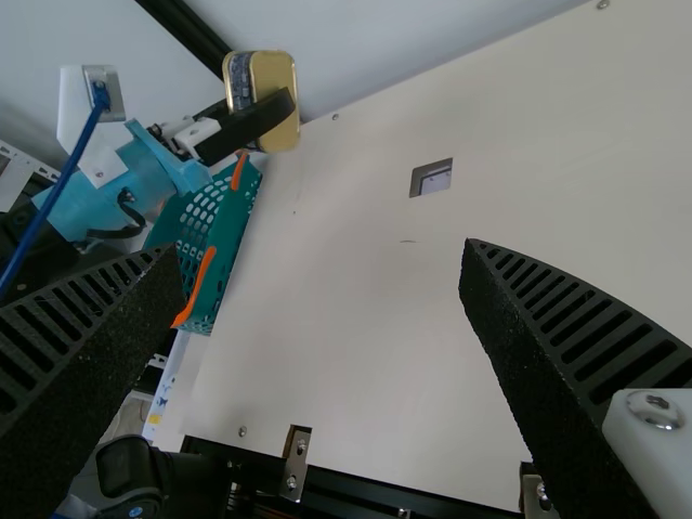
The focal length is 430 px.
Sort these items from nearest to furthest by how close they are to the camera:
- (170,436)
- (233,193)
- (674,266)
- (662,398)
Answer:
1. (662,398)
2. (674,266)
3. (233,193)
4. (170,436)

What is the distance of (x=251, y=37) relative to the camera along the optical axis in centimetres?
75.0

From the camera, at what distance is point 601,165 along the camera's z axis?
0.437m

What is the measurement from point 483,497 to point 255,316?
0.425 metres

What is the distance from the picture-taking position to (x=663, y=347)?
0.236ft

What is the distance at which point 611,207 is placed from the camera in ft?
1.354

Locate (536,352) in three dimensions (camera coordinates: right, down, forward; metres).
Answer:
(0.036, 0.017, 0.079)

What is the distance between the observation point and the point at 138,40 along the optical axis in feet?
2.634

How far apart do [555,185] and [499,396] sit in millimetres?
233

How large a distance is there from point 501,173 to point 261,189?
49.2 centimetres

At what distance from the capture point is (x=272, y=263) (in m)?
0.714

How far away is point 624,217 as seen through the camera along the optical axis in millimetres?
401

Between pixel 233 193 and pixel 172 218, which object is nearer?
pixel 233 193

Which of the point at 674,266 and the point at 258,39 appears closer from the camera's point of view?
the point at 674,266

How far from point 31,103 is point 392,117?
3.115 feet

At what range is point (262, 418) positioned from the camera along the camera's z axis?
572 millimetres

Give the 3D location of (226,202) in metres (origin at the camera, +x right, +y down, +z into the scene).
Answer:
(-0.218, -0.105, 0.780)

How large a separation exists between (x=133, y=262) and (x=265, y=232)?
0.672m

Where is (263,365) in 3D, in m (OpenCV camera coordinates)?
(-0.119, 0.154, 0.618)

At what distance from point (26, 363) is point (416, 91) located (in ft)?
2.281

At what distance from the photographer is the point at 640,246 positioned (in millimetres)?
381

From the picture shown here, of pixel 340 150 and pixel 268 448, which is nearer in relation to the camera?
pixel 268 448

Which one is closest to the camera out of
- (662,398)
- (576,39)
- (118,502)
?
(662,398)
